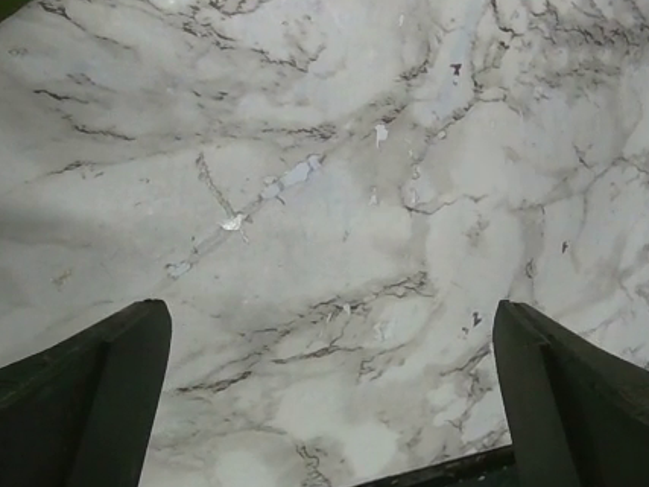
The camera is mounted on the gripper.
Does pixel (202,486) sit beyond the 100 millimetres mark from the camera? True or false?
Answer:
True
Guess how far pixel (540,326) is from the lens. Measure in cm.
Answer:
~11.8 centimetres
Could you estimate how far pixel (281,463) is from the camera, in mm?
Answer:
~270 millimetres
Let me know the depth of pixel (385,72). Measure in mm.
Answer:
~231 millimetres
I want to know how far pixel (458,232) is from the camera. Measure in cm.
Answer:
~28.8 centimetres
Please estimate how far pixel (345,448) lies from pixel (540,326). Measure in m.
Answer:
~0.198 metres
